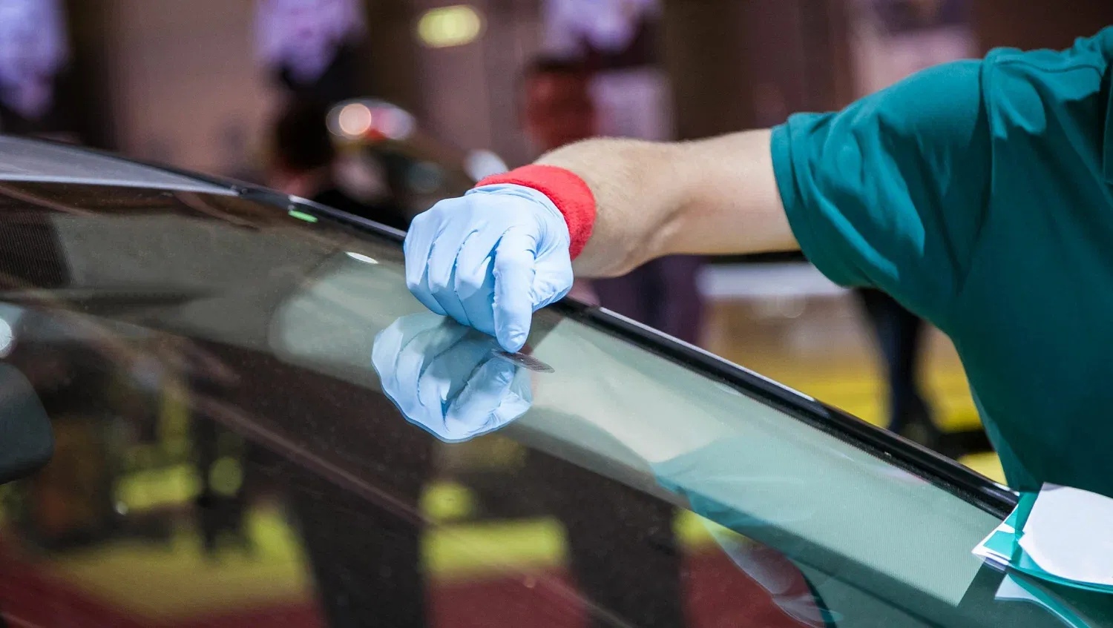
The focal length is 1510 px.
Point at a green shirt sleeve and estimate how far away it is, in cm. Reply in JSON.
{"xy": [892, 186], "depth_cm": 108.9}
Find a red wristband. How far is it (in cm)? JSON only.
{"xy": [560, 197], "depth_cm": 99.3}
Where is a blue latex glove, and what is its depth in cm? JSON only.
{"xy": [490, 260], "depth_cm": 93.1}
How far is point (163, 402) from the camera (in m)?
0.954
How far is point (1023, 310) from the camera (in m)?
1.053
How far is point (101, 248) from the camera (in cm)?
95.9
